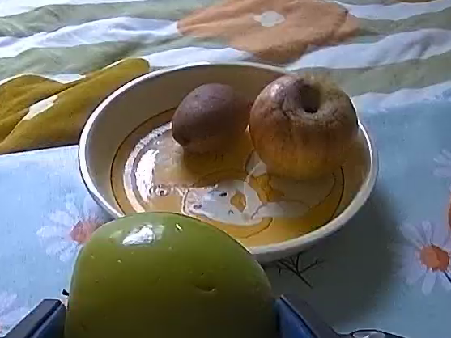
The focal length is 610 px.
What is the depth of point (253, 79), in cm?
47.4
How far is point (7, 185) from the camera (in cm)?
43.2
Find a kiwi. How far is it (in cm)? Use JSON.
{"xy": [210, 119], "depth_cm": 42.2}
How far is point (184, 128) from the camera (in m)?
0.42
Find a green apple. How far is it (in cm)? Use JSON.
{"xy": [170, 323], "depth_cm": 12.6}
